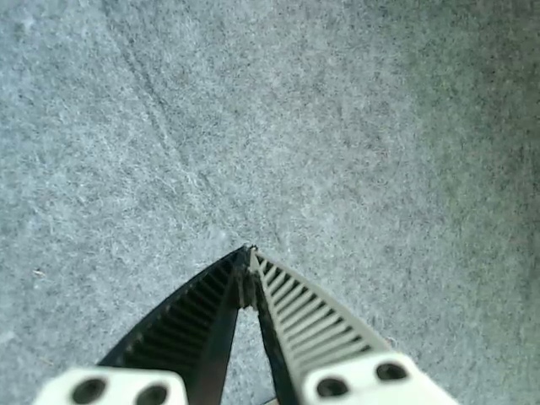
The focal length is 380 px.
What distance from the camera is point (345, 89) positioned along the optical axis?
21.0cm

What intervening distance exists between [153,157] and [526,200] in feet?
0.86

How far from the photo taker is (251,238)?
0.650 ft

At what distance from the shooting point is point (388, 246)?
0.765ft

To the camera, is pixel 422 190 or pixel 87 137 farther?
pixel 422 190

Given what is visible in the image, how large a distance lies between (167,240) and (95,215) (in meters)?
0.03

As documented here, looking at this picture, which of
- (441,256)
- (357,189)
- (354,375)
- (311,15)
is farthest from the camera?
(441,256)

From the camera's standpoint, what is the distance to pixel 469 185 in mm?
254

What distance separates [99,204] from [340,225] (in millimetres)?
126

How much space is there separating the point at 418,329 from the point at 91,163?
0.713 ft

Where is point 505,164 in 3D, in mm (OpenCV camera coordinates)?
(164, -27, 265)

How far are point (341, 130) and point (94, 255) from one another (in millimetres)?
140

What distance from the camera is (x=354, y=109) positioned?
8.42 inches

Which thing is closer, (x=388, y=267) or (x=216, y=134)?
(x=216, y=134)

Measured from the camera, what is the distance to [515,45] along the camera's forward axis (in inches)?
10.11

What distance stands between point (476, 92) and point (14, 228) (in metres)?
0.27

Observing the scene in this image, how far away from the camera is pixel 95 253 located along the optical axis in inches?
6.72

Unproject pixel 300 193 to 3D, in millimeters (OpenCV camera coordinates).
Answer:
(17, -6, 206)

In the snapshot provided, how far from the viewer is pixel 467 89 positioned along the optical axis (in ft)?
0.80

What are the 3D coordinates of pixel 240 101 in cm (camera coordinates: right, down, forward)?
(-1.4, -5.1, 18.9)

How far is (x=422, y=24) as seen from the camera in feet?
0.74

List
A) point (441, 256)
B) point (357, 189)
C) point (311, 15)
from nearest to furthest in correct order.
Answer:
1. point (311, 15)
2. point (357, 189)
3. point (441, 256)

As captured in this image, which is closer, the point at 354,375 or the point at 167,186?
the point at 354,375
